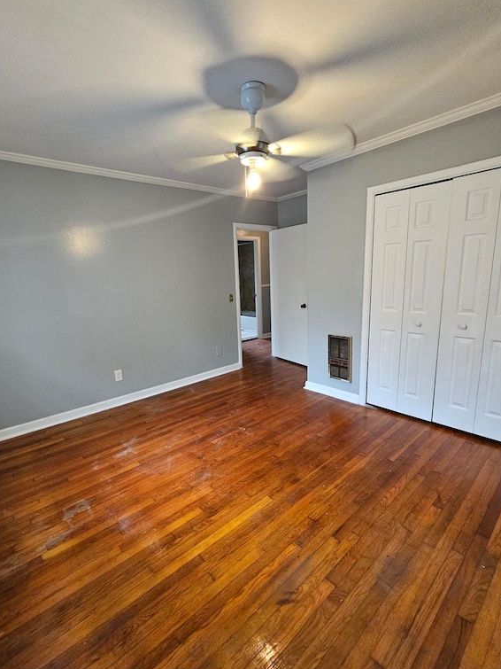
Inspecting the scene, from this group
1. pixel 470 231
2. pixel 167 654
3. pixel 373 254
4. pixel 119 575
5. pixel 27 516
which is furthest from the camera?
pixel 373 254

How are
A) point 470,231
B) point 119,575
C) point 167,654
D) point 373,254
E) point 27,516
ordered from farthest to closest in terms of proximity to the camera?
point 373,254 → point 470,231 → point 27,516 → point 119,575 → point 167,654

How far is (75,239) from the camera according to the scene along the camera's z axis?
295 cm

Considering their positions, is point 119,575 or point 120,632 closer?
point 120,632

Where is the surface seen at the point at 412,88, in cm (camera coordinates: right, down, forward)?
(98, -150, 197)

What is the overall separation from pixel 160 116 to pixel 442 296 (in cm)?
248

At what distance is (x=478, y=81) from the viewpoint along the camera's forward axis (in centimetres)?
194

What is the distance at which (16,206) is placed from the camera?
2621 millimetres

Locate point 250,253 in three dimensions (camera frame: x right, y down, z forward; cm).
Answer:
(-2, -177, 692)

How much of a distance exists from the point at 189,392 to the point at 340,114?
3.01m

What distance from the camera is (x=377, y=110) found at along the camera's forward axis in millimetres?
2206

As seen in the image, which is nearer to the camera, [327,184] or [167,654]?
[167,654]

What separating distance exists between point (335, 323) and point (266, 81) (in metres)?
2.18

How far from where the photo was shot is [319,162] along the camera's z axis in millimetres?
3092

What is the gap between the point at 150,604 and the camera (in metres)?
1.30

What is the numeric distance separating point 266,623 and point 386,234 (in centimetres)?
281

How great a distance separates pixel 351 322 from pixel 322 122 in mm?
1733

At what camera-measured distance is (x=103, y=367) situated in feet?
10.6

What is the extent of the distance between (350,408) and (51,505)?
8.53ft

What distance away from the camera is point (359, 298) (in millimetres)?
3073

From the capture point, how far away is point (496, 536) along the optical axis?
1.63 meters

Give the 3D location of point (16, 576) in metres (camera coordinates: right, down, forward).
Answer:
(-1.13, 1.17, 1.42)

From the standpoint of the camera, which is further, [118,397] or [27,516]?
[118,397]
